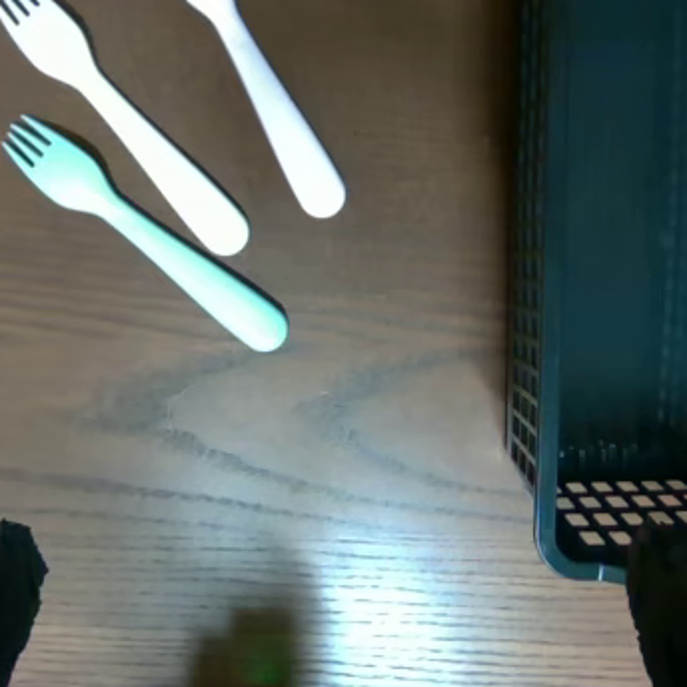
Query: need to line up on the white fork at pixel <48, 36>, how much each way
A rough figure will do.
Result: I'd say 13 centimeters to the left and 6 centimeters up.
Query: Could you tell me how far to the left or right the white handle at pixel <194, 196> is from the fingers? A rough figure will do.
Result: Probably 6 centimeters to the left.
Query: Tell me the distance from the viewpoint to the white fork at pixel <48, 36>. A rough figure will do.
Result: It's roughly 29 centimeters from the lens.
